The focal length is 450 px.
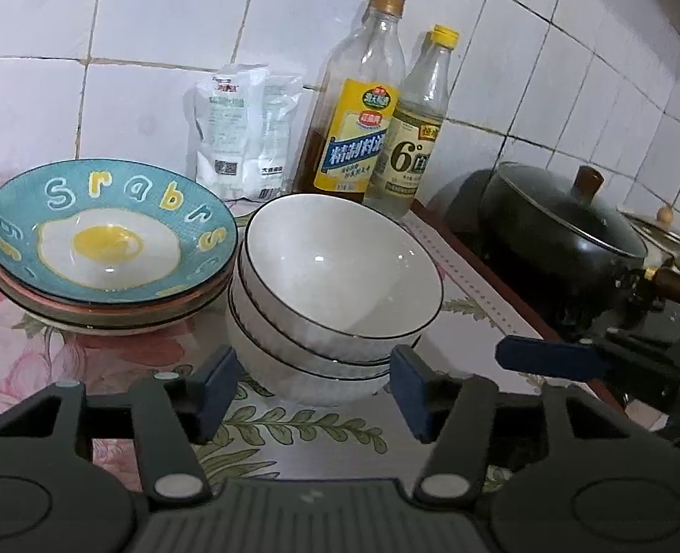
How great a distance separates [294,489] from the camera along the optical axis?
0.200 feet

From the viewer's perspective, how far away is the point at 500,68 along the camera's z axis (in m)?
0.590

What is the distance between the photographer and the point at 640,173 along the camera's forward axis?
1.000m

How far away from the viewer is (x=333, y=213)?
0.958ft

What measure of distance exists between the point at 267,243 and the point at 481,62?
476 millimetres

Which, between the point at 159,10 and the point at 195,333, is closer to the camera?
the point at 195,333

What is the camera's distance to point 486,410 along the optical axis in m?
0.087

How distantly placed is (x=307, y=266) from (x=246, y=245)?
6.3cm

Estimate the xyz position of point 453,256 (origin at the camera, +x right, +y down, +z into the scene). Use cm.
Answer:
(14.0, -2.4, 54.9)

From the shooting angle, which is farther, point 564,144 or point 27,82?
point 564,144

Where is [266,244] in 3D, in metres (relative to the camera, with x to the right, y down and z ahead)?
(-0.044, -0.019, 0.271)

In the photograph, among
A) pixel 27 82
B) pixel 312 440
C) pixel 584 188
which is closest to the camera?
pixel 312 440

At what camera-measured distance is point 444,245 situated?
1.856 feet

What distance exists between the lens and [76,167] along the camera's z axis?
1.147 feet

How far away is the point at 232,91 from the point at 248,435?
1.059 feet

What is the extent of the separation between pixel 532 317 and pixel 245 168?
1.165 feet

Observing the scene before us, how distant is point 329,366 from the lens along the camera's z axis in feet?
0.753

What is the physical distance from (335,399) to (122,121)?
0.355m

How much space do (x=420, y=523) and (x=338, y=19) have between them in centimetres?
50.3

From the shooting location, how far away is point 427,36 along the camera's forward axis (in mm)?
503

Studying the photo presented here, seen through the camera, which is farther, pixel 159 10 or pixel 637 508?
pixel 159 10

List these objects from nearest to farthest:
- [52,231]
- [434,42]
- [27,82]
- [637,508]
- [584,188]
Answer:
[637,508], [52,231], [27,82], [434,42], [584,188]

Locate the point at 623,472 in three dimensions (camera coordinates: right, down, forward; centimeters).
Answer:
(4.7, 3.2, 5.8)
